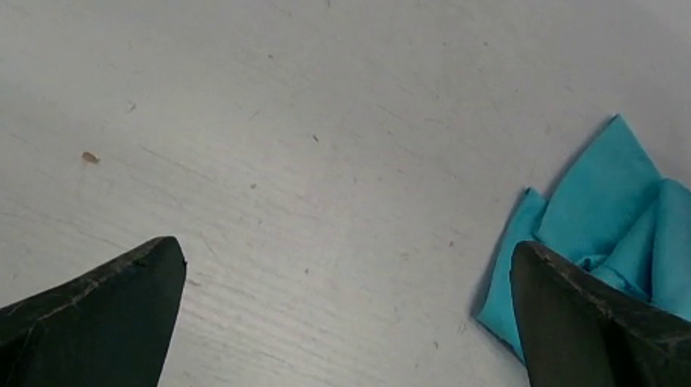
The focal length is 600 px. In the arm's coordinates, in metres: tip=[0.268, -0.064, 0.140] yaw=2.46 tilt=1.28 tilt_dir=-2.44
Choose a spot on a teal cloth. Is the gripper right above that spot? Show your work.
Teal cloth: at (632, 226)
Going straight down, the gripper lands at: (196, 311)
Gap right in the image ≈ 0.268 m
Gap up in the image ≈ 0.071 m
Image right, in the arm's axes = (cos(yaw), sin(yaw)) = (cos(2.46), sin(2.46)) = (-0.777, 0.630)
Image up, in the arm's axes = (-sin(yaw), cos(yaw)) = (-0.630, -0.777)
Move = gap right * image right + gap up * image up = 0.268 * (-0.777, 0.630) + 0.071 * (-0.630, -0.777) = (-0.253, 0.114) m
New position = tip + move = (0.268, -0.064) + (-0.253, 0.114) = (0.015, 0.050) m
Distance to move = sqrt((-0.253)^2 + 0.114^2) = 0.277 m
Lined up (within 0.02 m)? 0.277 >= 0.02, so no
